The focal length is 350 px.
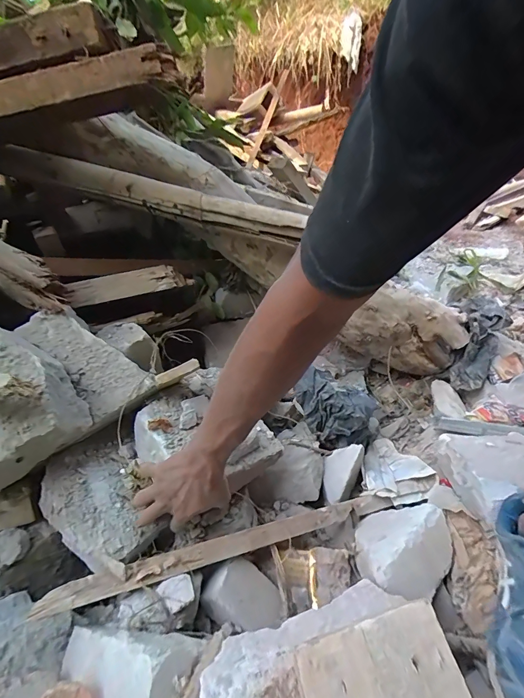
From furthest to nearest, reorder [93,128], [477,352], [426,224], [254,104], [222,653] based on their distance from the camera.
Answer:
[254,104], [477,352], [93,128], [222,653], [426,224]

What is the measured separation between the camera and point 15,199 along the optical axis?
789 mm

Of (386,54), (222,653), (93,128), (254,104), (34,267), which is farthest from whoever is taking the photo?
(254,104)

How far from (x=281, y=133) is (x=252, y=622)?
232.6 centimetres

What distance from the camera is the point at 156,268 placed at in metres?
0.671

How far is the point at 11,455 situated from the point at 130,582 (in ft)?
0.705

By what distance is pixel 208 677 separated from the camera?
29.0cm

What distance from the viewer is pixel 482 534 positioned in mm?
493

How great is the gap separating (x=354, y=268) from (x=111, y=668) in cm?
43.2

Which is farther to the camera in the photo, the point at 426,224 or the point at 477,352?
the point at 477,352

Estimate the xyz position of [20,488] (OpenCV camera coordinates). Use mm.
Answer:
(-347, 200, 500)

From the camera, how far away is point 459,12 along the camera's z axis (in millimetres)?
140

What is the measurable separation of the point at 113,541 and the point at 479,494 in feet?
1.726

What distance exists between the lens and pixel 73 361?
21.14 inches

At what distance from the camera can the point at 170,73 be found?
18.57 inches

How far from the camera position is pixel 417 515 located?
0.511 metres

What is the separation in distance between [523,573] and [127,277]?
72.1 centimetres

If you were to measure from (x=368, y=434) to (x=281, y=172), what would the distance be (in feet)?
2.974

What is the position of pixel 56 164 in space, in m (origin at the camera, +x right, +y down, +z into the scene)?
(-0.384, -0.344, 0.651)

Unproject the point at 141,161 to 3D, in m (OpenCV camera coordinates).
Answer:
(-0.226, -0.350, 0.652)

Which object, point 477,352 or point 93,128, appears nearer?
point 93,128

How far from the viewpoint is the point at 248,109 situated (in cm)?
208.6

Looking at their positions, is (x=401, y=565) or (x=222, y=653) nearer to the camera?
(x=222, y=653)
